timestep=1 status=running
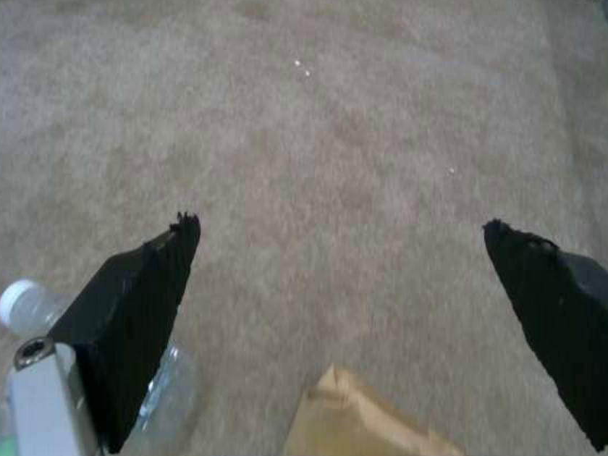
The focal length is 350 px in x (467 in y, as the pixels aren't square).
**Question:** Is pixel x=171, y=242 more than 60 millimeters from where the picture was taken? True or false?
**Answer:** True

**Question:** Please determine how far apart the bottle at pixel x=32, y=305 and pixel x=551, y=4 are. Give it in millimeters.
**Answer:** 973 millimeters

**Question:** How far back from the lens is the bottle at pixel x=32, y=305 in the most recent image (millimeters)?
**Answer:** 306 millimeters

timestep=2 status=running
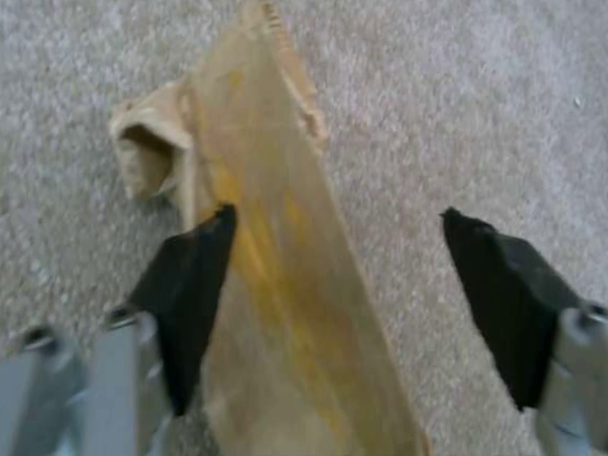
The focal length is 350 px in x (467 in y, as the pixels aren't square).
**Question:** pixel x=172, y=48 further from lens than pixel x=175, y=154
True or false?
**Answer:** True

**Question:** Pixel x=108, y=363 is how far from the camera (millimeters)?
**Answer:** 67 millimeters

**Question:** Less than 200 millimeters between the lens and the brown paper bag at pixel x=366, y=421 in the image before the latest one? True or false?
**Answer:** False

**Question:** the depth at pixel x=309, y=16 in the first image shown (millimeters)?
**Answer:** 658 millimeters

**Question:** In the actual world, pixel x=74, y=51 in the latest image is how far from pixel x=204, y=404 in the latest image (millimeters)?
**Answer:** 111 millimeters

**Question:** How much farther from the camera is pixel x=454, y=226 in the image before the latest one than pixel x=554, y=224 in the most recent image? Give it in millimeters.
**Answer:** 174 millimeters

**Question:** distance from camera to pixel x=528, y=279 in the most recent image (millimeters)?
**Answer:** 82 millimeters

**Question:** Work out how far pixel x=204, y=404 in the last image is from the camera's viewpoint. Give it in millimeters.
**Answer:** 126 millimeters

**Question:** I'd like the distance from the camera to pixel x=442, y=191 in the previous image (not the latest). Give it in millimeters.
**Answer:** 438 millimeters

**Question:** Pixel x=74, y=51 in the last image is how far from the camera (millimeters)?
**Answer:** 136 millimeters

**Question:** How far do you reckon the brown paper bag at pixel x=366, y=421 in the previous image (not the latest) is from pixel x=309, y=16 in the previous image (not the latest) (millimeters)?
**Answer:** 568 millimeters

